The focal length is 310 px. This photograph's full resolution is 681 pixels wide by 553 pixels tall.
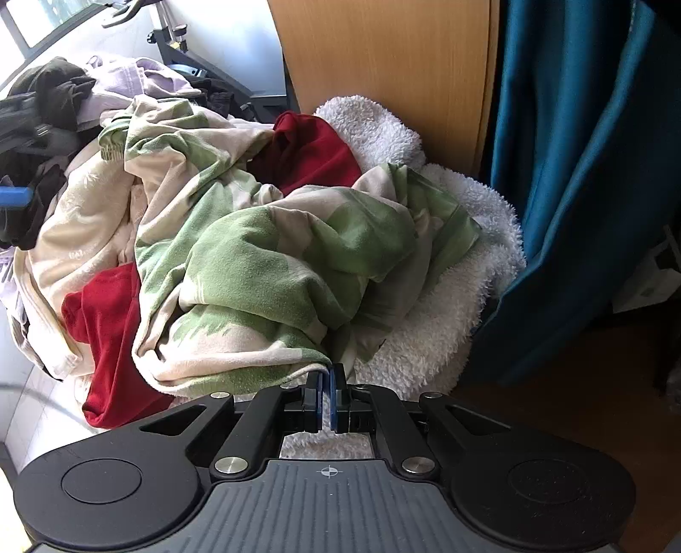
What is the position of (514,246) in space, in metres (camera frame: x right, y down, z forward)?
(0.199, -0.051, 0.292)

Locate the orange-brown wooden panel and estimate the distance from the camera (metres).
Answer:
[383, 55], 0.319 metres

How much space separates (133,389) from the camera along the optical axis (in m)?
0.25

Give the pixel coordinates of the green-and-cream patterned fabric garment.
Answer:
(273, 255)

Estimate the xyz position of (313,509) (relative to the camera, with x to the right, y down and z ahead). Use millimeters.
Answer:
(-2, 36, 45)

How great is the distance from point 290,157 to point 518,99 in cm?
27.2

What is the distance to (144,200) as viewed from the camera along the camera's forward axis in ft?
1.08

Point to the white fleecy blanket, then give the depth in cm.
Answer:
(460, 298), 27.2 cm

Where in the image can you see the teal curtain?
(596, 149)

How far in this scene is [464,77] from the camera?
28.8cm

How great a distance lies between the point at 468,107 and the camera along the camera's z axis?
32.0 centimetres

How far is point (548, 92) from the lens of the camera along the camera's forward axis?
223 millimetres

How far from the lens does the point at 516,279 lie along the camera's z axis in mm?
210

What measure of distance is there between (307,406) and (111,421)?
27.4cm

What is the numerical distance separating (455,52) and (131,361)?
0.47 m

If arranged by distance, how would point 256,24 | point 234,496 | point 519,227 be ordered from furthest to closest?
1. point 256,24
2. point 519,227
3. point 234,496

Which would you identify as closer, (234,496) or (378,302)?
(234,496)

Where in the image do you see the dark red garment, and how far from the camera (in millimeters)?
(107, 332), 249 millimeters

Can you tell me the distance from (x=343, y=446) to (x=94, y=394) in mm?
266

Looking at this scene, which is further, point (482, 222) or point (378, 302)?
point (482, 222)

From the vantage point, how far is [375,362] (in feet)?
0.95

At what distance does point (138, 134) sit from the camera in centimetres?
25.2
